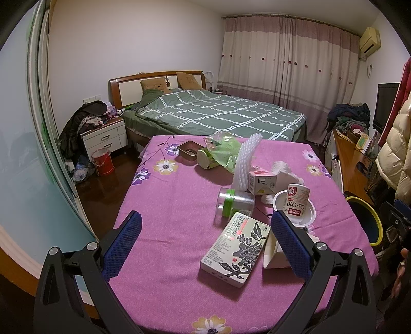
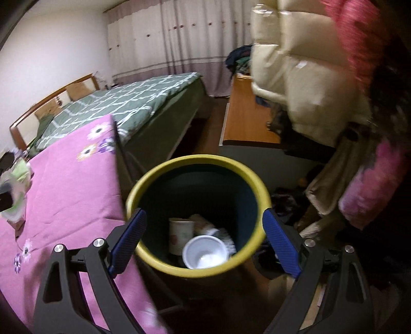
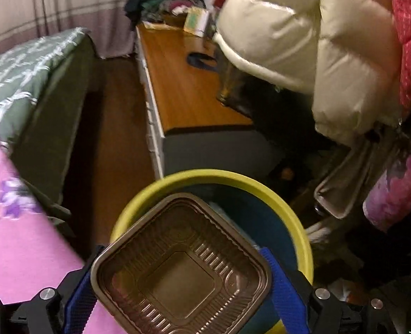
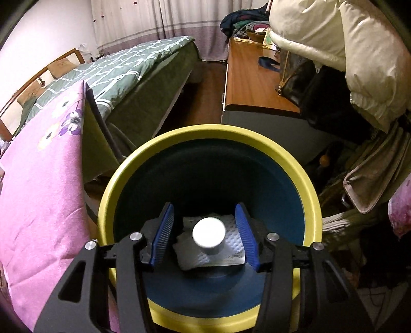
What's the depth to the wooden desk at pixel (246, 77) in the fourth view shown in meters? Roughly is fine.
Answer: 0.6 m.
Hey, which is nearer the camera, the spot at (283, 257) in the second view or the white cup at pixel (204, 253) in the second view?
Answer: The spot at (283, 257) in the second view.
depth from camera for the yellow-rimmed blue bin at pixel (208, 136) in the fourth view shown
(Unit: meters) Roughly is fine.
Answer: 0.2 m.
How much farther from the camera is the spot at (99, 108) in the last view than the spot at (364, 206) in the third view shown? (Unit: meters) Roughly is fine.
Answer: 0.2 m.
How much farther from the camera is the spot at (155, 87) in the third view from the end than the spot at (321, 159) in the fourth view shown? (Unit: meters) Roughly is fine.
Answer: 1.1 m.
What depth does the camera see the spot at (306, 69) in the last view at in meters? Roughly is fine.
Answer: 0.3 m.
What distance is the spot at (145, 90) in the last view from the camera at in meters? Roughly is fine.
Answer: 0.8 m.
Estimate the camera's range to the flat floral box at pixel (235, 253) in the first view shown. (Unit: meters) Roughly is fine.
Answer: 0.2 m.
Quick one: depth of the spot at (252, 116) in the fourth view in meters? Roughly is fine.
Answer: 0.5 m.
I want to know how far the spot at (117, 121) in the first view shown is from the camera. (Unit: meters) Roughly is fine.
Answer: 1.7 m.
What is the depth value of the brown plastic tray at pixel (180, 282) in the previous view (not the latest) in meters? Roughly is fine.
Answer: 0.1 m.
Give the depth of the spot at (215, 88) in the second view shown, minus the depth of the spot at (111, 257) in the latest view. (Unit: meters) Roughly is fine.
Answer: 2.5 m.
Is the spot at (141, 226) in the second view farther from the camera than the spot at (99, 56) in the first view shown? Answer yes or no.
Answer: No.
